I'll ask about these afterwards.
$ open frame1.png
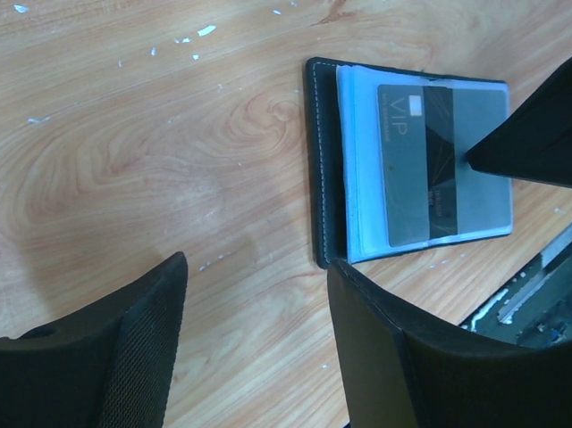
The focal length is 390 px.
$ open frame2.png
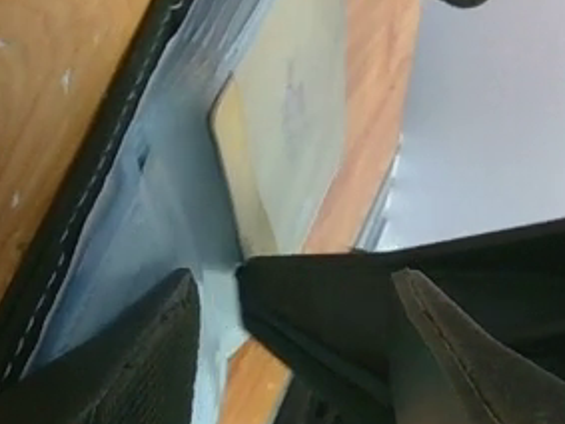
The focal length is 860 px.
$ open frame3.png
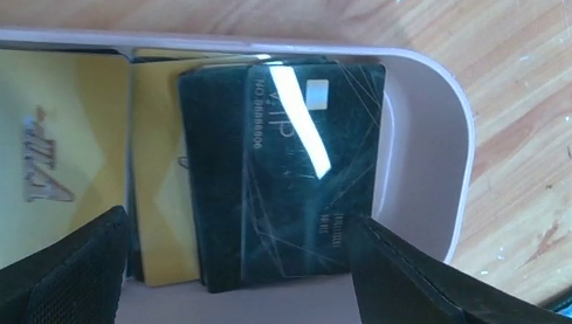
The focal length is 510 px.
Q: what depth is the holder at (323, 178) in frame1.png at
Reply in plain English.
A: The estimated depth of the holder at (323, 178) in frame1.png from the camera is 7 in.
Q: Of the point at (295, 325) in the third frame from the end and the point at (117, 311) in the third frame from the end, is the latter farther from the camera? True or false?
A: False
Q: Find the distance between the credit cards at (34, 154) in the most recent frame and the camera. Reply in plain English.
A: The z-distance from the camera to the credit cards at (34, 154) in the most recent frame is 6 in.
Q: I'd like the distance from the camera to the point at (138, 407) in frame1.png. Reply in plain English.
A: The point at (138, 407) in frame1.png lies at roughly 3 in from the camera.
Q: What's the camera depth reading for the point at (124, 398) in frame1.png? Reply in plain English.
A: From where the picture was taken, the point at (124, 398) in frame1.png is about 3 in away.
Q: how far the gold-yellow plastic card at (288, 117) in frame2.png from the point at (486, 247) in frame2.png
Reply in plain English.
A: A string stretched from the gold-yellow plastic card at (288, 117) in frame2.png to the point at (486, 247) in frame2.png would measure 2 in.
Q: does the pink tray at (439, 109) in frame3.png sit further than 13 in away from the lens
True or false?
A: False
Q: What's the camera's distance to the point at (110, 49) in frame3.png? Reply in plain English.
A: From where the picture was taken, the point at (110, 49) in frame3.png is about 6 in away.
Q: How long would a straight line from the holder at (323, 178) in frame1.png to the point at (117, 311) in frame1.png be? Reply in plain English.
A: The holder at (323, 178) in frame1.png and the point at (117, 311) in frame1.png are 5 in apart.
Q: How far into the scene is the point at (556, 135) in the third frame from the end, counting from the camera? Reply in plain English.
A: The range from the camera to the point at (556, 135) in the third frame from the end is 7 in.
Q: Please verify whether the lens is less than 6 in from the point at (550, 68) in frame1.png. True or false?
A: False
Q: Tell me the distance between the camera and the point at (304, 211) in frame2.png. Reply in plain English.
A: The depth of the point at (304, 211) in frame2.png is 8 in.
